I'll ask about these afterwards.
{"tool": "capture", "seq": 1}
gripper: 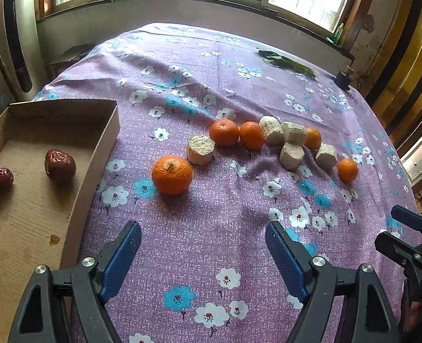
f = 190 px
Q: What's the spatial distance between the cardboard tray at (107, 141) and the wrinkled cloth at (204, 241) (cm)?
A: 13.0 centimetres.
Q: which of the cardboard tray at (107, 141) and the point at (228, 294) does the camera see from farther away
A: The cardboard tray at (107, 141).
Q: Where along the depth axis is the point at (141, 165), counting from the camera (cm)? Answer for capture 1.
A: 18.2 centimetres.
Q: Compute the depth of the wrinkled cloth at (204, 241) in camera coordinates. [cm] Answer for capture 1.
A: 15.2 centimetres.
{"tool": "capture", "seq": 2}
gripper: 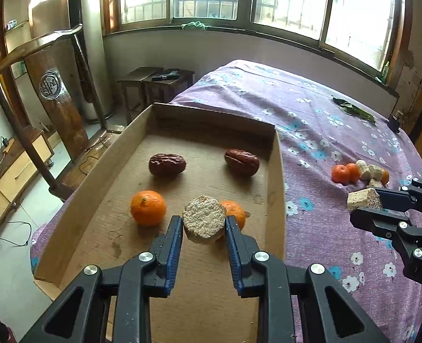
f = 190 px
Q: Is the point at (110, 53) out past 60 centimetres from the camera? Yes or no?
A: Yes.
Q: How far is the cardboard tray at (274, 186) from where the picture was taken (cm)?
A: 21.5 centimetres.
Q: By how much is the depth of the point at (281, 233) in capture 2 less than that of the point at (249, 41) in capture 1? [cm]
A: 36.9 centimetres.
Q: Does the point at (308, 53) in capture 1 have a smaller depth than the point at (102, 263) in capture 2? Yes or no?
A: No.
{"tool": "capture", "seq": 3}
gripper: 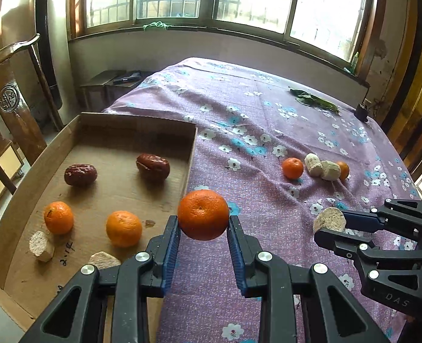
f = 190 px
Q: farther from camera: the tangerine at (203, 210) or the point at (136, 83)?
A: The point at (136, 83).
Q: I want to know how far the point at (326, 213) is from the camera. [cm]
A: 14.1 centimetres.
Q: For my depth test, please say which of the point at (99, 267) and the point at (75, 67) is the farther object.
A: The point at (75, 67).
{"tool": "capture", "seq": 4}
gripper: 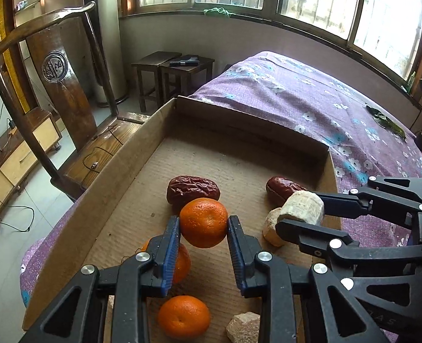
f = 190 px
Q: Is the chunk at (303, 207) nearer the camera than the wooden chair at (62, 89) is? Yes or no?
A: Yes.
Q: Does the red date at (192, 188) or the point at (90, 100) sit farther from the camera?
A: The point at (90, 100).
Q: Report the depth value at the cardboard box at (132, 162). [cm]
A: 17.1 centimetres.
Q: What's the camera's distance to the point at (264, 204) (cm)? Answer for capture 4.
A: 17.6 centimetres.
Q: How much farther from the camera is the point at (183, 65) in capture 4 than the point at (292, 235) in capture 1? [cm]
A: 96.7 centimetres.
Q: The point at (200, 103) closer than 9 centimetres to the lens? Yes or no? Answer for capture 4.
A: No.
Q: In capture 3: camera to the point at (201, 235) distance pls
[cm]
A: 10.8 centimetres.
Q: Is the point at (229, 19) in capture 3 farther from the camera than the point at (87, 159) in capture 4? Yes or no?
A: Yes.
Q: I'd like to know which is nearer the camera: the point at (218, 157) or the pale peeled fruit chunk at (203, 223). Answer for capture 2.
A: The pale peeled fruit chunk at (203, 223).
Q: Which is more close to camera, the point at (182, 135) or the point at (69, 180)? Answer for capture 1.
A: The point at (69, 180).
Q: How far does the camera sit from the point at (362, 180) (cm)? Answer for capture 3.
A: 29.9 centimetres.
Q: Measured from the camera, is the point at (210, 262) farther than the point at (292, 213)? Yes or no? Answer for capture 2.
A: No.
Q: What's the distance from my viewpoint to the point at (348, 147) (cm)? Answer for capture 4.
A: 26.1 centimetres.
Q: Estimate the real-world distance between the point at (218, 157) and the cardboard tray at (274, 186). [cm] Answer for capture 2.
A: 8.9 centimetres.
